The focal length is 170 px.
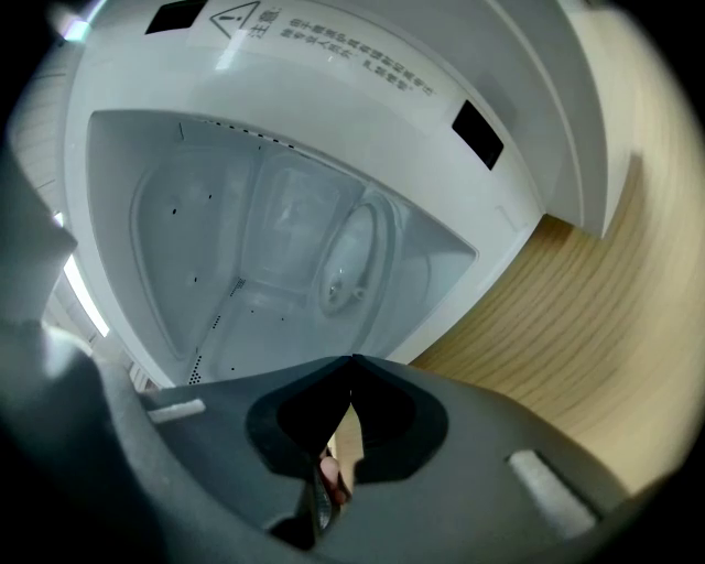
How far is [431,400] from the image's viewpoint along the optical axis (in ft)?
0.18

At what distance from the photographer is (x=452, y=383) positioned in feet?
0.21

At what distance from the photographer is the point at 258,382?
6.3 cm

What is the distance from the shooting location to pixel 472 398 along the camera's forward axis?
0.05m

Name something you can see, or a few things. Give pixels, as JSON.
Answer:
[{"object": "plate", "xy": [347, 264]}]

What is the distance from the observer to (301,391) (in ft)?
0.20

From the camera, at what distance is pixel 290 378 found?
0.07 m
